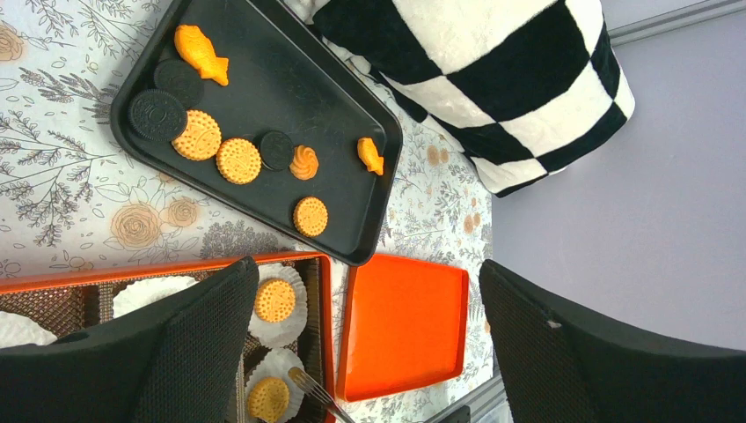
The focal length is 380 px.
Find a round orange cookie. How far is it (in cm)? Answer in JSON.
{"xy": [195, 144], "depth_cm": 36.0}
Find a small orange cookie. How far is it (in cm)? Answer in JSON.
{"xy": [311, 215], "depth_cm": 46.5}
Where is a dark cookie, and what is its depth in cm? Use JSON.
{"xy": [157, 114], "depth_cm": 32.9}
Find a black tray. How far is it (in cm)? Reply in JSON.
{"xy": [294, 92], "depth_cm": 46.4}
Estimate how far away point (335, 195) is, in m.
0.510
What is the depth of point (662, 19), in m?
0.715
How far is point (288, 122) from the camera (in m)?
0.456
